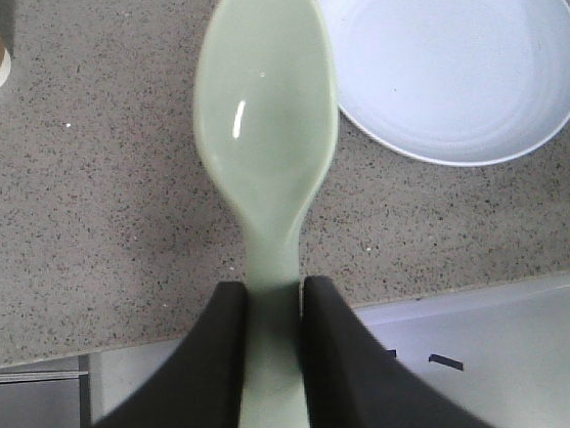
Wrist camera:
Q: How far is pixel (31, 137) from me, looking through this camera in centimetres?
A: Its depth is about 39.6 cm.
Q: How far is pixel (555, 93) from me, looking through this camera in centimetres?
A: Its depth is about 41.5 cm.
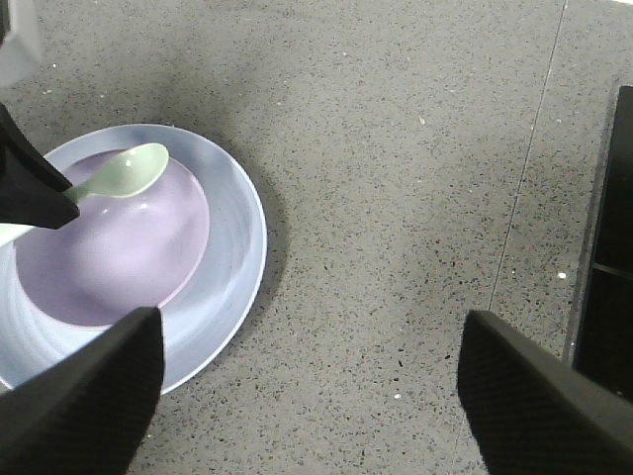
Q: How far is pixel (442, 229) from me, looking through this camera in centimetres?
A: Its depth is about 39.2 cm.
Q: How far is pixel (111, 237) from me, looking through this camera in centimetres?
A: Its depth is about 39.9 cm.
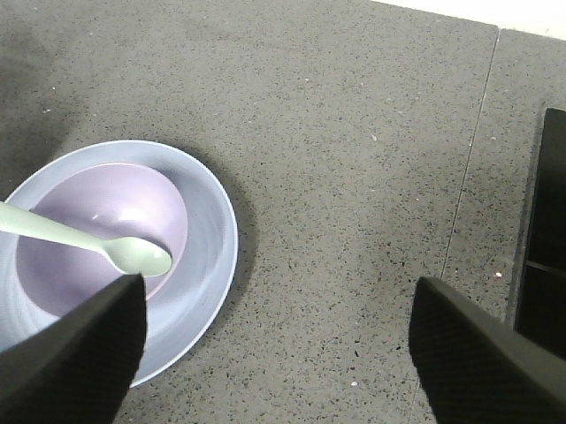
Q: How far is pixel (317, 306) from me, looking through this camera in centimetres?
A: Its depth is about 37.1 cm.
Q: How far is pixel (123, 163) from me, looking through this camera in centimetres?
A: Its depth is about 37.6 cm.
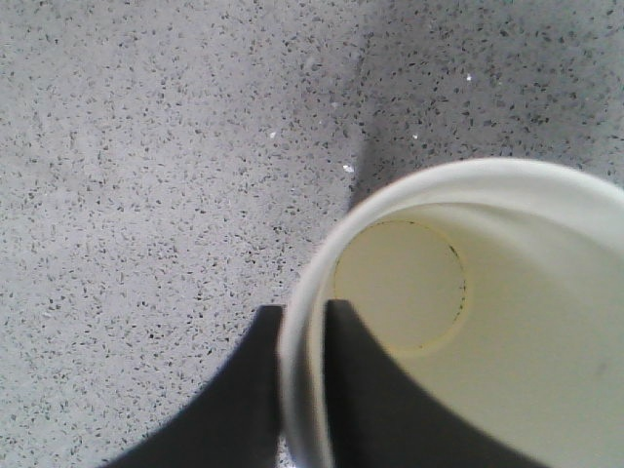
Q: How far is pixel (29, 340) from me, looking through this camera in centimetres?
A: Its depth is about 25.2 cm.
Q: How far is pixel (384, 367) from me, looking through this camera in centimetres?
A: Its depth is about 8.6 cm.
